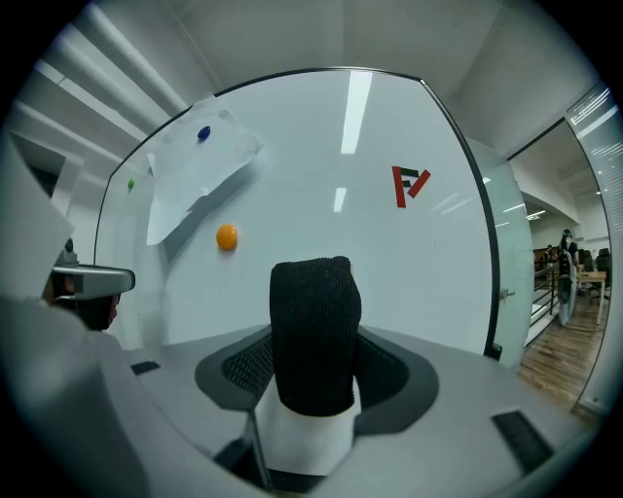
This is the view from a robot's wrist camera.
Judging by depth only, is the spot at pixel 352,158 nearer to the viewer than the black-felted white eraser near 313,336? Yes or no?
no
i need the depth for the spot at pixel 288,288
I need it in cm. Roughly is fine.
9 cm
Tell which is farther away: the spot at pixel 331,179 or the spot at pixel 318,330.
the spot at pixel 331,179
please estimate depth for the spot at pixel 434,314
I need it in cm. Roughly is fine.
14 cm
